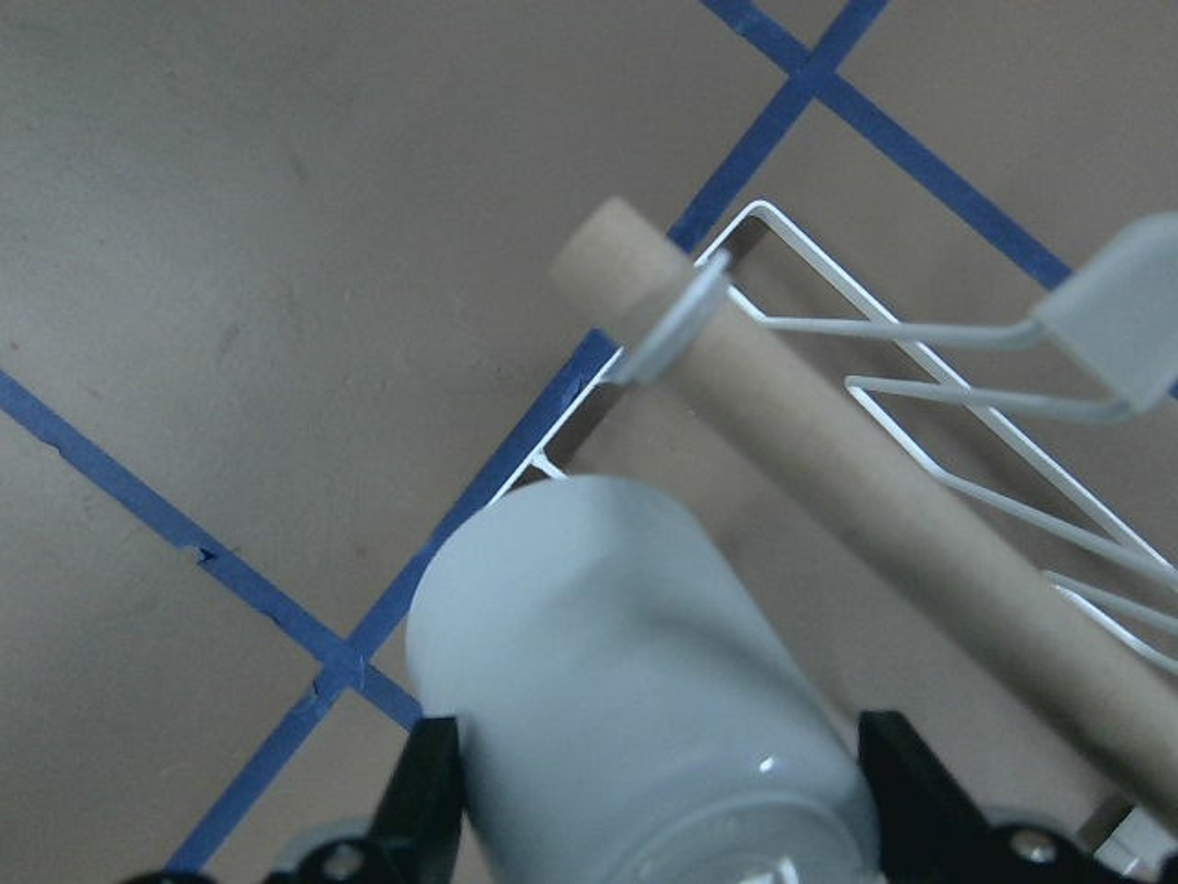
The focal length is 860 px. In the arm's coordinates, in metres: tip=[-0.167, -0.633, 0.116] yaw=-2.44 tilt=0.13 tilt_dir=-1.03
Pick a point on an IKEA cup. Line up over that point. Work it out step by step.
IKEA cup: at (626, 682)
Where the gripper would land: (655, 750)
Offset right in the picture ≈ -0.007 m
Offset up in the picture ≈ 0.019 m
Picture right, in the arm's axes = (cos(yaw), sin(yaw)) = (cos(-2.44), sin(-2.44)) = (-0.764, -0.645)
Picture up, in the arm's axes = (-sin(yaw), cos(yaw)) = (0.645, -0.764)
Move = offset right · picture right + offset up · picture up = -0.007 · (-0.764, -0.645) + 0.019 · (0.645, -0.764) = (0.018, -0.010) m
Goal = tip + move = (-0.167, -0.633) + (0.018, -0.010) = (-0.149, -0.643) m
Distance to move = √(0.018² + (-0.010)²) = 0.021 m
Lined up to begin with (within 0.02 m)? 0.021 ≥ 0.02, so no
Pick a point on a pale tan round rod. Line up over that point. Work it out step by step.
Pale tan round rod: at (867, 477)
Where the gripper would land: (655, 750)
Offset right in the picture ≈ 0.020 m
Offset up in the picture ≈ 0.052 m
Picture right, in the arm's axes = (cos(yaw), sin(yaw)) = (cos(-2.44), sin(-2.44)) = (-0.764, -0.645)
Picture up, in the arm's axes = (-sin(yaw), cos(yaw)) = (0.645, -0.764)
Move = offset right · picture right + offset up · picture up = 0.020 · (-0.764, -0.645) + 0.052 · (0.645, -0.764) = (0.018, -0.053) m
Goal = tip + move = (-0.167, -0.633) + (0.018, -0.053) = (-0.149, -0.686) m
Distance to move = √(0.018² + (-0.053)²) = 0.056 m
Lined up to begin with (within 0.02 m)? 0.056 ≥ 0.02, so no
